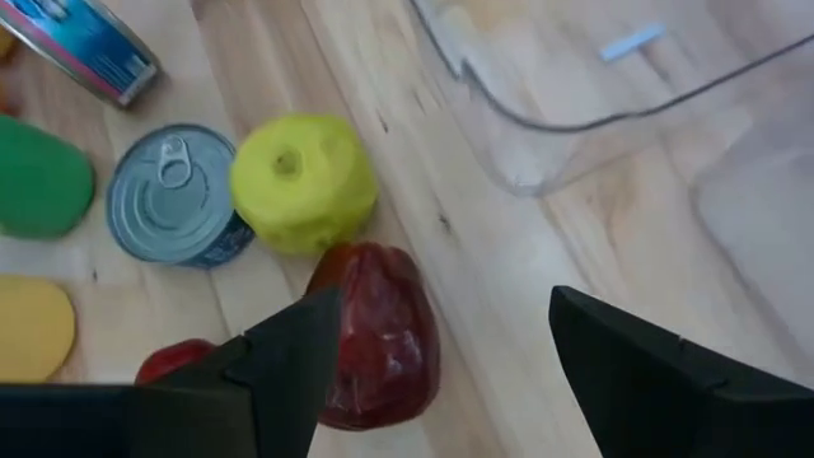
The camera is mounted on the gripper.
### Held up as a printed transparency and seen from its reverse side, which side of the tin can near (176, 224) would the dark red pepper near (383, 392) be on, right or left?
Left.

### If one arm comes in from the left edge of the photo and another from the right, which arm is nearer to the tin can near (176, 224), right or left?
Left.

### If rows were numbered upward starting from the bottom edge, which of the tin can near (176, 224) or the dark red pepper near (383, 392) would be in a higher-numbered row?
The tin can.

